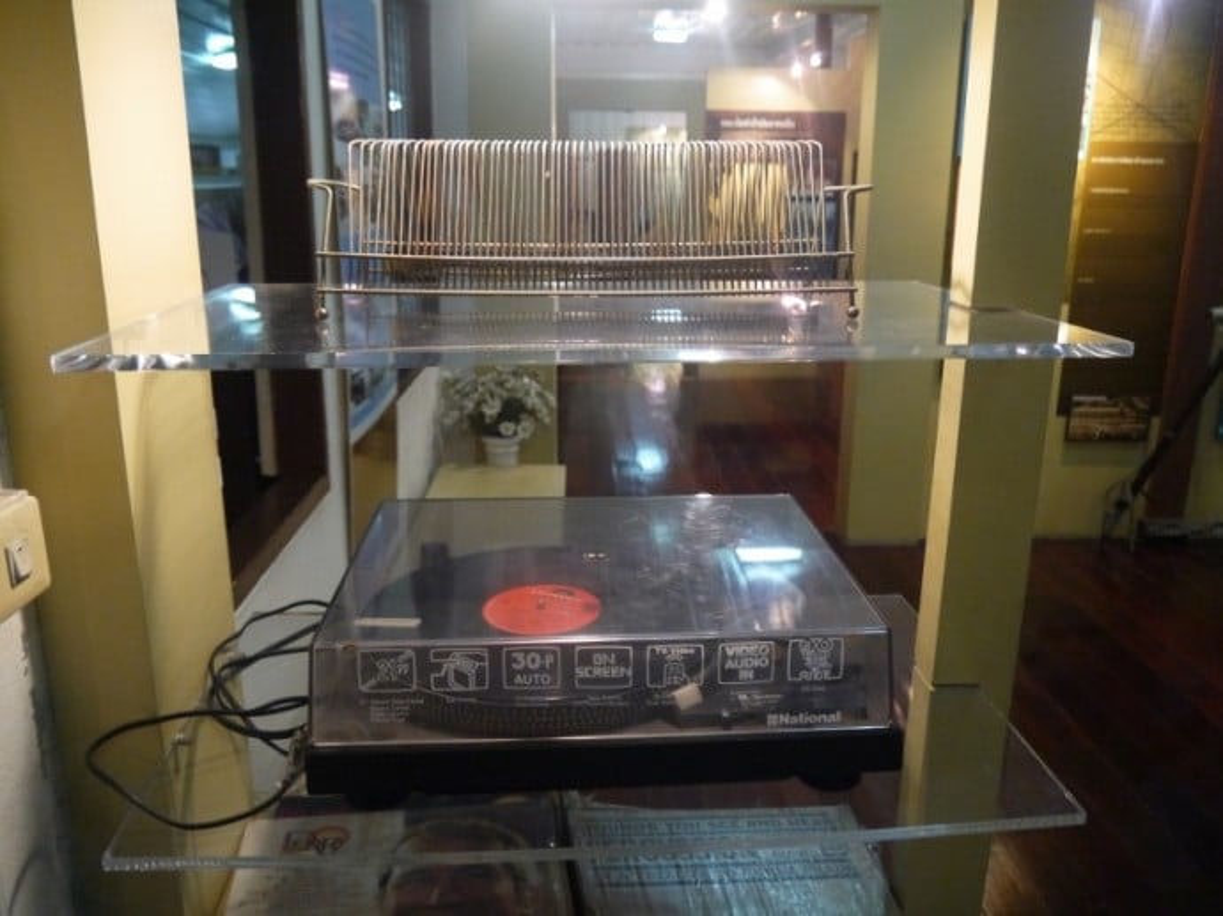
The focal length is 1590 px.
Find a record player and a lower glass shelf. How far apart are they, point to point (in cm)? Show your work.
Record player: at (598, 649), depth ≈ 112.2 cm
Lower glass shelf: at (614, 815), depth ≈ 126.1 cm
Offset across the image ≈ 15.0 cm
Depth offset = 126.1 - 112.2 = 13.9 cm
Distance = √(offset across the image² + depth offset²) = √(15.0² + 13.9²) = 20.5 cm
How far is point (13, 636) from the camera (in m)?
1.081
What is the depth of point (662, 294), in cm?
124.2
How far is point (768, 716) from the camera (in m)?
1.134
